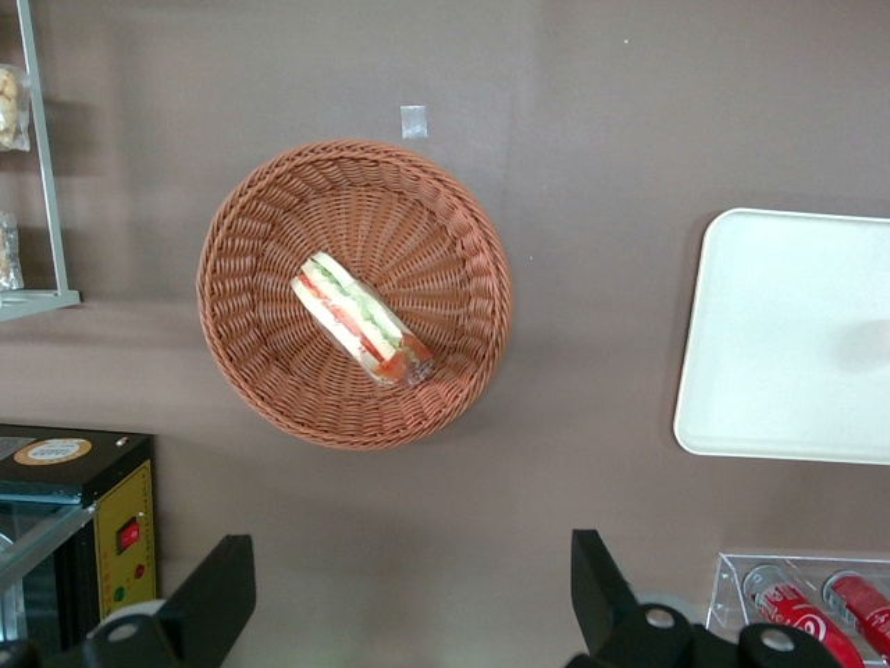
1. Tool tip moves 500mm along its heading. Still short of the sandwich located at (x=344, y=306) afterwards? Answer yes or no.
No
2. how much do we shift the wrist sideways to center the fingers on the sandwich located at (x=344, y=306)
It's 79mm to the left.
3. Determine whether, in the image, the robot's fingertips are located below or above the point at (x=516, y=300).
The robot's fingertips appear below the point at (x=516, y=300) in the image.
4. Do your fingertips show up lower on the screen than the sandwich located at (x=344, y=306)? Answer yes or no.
Yes.
